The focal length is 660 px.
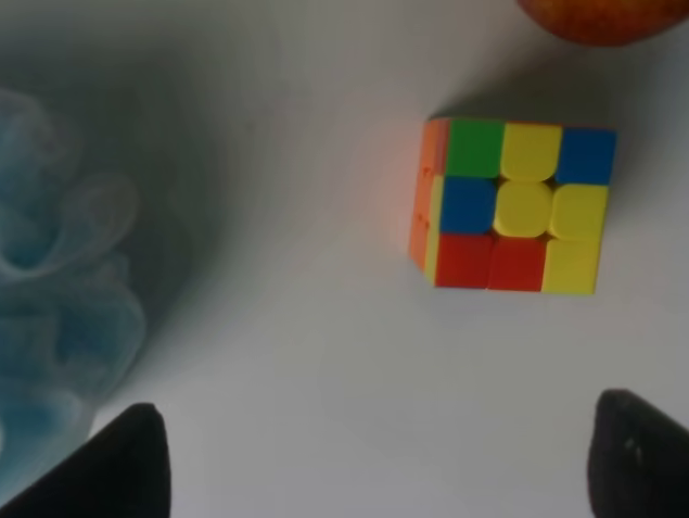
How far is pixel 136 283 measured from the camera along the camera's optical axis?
0.271 meters

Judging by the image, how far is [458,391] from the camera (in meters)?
0.287

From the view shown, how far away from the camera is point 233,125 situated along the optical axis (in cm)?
26.2

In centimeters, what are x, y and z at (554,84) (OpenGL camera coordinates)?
(8.4, 7.0, -26.7)

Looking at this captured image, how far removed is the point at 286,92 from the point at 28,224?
11.4cm

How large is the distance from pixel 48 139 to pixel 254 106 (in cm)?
8.6

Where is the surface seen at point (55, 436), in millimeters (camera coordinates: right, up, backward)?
(-87, -54, -202)

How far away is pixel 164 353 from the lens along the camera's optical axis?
0.276m

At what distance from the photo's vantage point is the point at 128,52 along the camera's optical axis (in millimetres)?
256

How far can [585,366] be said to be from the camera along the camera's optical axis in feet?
0.946

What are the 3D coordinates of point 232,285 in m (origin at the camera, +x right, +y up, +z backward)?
(-0.046, -0.011, -0.273)

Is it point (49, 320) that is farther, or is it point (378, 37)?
point (378, 37)

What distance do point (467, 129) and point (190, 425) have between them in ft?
0.553

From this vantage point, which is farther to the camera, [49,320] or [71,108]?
[71,108]

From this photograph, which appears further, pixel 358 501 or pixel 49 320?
pixel 358 501

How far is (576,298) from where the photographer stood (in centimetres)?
28.3

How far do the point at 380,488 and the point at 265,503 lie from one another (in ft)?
0.166

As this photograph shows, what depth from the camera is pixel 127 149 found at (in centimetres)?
26.1

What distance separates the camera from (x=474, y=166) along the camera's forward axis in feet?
0.708

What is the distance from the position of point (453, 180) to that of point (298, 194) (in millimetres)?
75

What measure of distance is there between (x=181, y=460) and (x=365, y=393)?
0.084m
